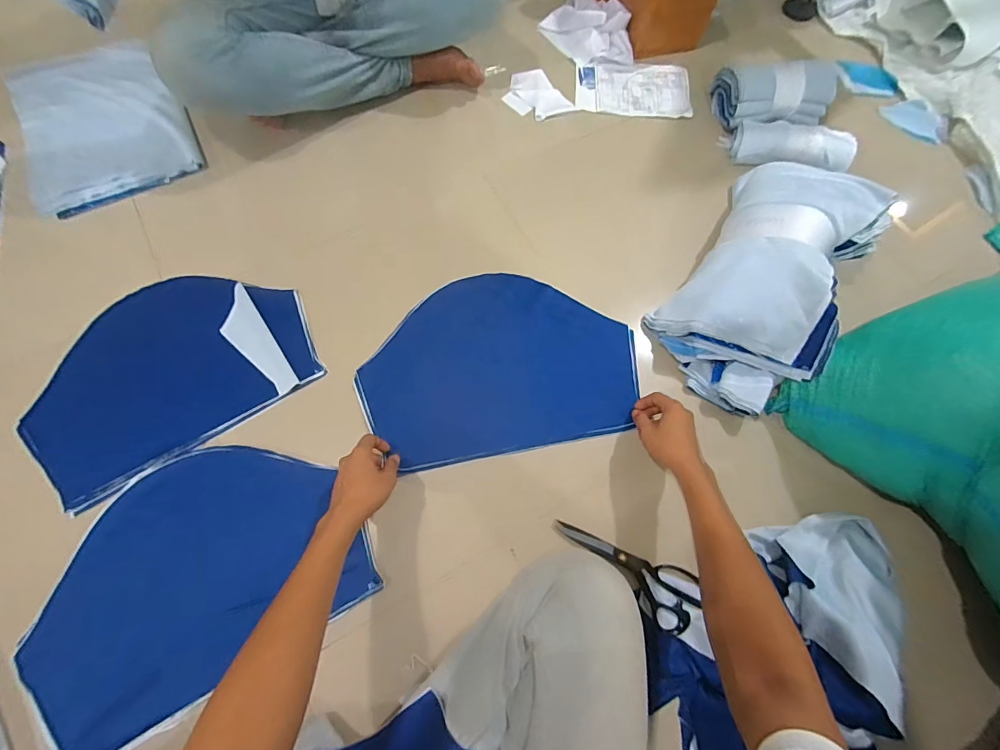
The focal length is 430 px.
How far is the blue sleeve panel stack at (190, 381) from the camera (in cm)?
66.4
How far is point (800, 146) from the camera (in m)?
0.86
